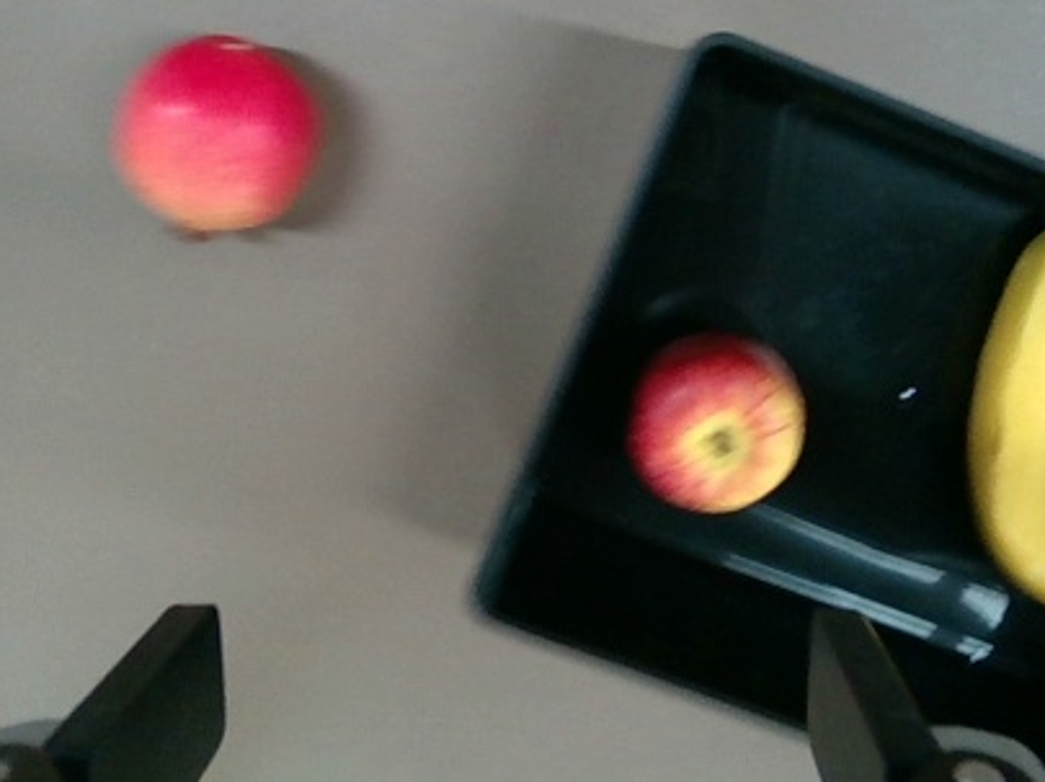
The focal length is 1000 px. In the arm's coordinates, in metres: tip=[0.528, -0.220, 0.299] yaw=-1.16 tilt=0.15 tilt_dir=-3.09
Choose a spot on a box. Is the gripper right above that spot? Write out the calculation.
Box: pixel (777, 184)
Going straight down, the gripper lands at: (589, 272)
Offset right in the picture ≈ 0.084 m
Offset up in the picture ≈ 0.040 m
Picture right, in the arm's axes = (cos(yaw), sin(yaw)) = (cos(-1.16), sin(-1.16)) = (0.399, -0.917)
Picture up, in the arm's axes = (-sin(yaw), cos(yaw)) = (0.917, 0.399)
Move = offset right · picture right + offset up · picture up = 0.084 · (0.399, -0.917) + 0.040 · (0.917, 0.399) = (0.070, -0.061) m
Goal = tip + move = (0.528, -0.220) + (0.070, -0.061) = (0.598, -0.281) m
Distance to move = √(0.070² + (-0.061)²) = 0.093 m
Lined up (within 0.02 m)? 0.093 ≥ 0.02, so no
